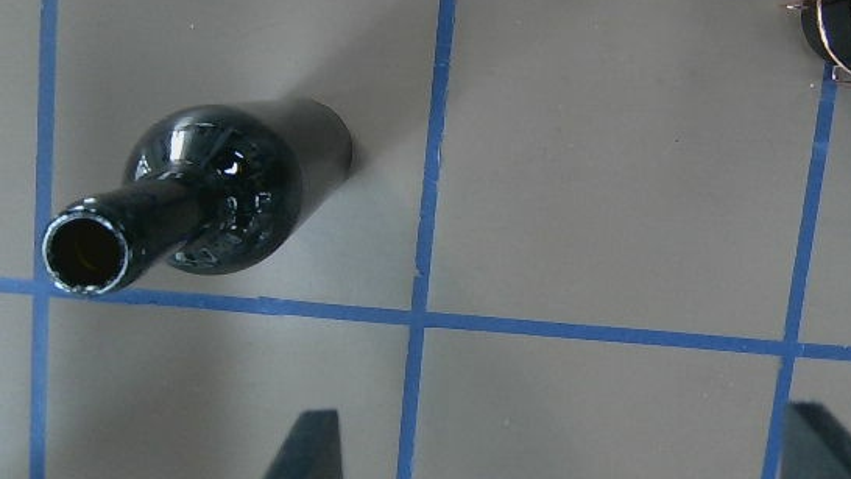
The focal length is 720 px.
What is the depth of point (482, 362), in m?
0.472
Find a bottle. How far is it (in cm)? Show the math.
Position in the image: (223, 178)
Edge pixels: (182, 111), (210, 274)
Size in pixels = √((210 - 182)² + (274 - 111)²) = 165 px
Physical size ≈ 6.7 cm
Distance from the camera = focal length · physical size / size in pixels = 720 · 6.7 / 165 = 29.2 cm
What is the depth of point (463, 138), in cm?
45.4
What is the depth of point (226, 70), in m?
0.445
